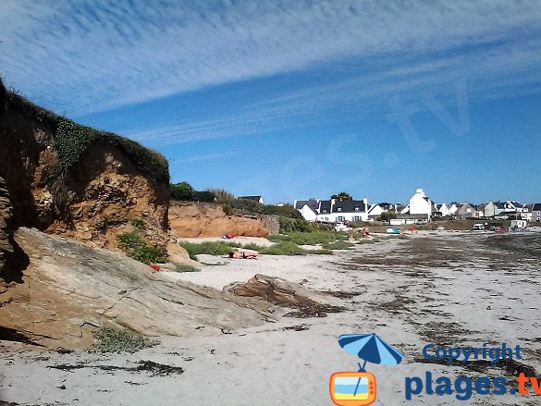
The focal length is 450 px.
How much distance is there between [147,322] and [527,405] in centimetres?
543

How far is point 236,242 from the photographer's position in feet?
102

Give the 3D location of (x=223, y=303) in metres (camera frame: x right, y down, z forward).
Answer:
(-0.91, 1.95, 8.68)

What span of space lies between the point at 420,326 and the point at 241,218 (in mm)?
28509

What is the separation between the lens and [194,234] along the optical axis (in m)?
32.0

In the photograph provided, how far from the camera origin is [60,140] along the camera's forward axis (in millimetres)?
12056

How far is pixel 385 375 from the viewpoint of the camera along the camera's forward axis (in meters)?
6.01

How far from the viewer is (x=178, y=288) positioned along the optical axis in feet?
28.0

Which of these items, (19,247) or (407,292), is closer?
(19,247)

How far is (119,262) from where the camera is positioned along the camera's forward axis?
8354mm

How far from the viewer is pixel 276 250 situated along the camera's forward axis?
26.5 metres

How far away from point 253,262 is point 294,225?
3151cm

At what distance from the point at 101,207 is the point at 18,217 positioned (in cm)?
398

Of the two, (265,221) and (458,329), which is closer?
(458,329)

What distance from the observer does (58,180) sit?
11.7m

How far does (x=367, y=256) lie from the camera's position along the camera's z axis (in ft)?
90.9

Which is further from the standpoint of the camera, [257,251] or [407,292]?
[257,251]

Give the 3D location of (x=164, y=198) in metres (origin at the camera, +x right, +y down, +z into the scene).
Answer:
(-4.14, -0.18, 17.46)

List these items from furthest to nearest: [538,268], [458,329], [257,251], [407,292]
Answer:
[257,251]
[538,268]
[407,292]
[458,329]

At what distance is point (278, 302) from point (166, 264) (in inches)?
243

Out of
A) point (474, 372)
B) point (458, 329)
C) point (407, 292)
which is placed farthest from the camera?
point (407, 292)

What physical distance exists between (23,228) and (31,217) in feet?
10.4

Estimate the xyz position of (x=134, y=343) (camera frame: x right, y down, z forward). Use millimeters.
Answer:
(-2035, 2105, 6724)
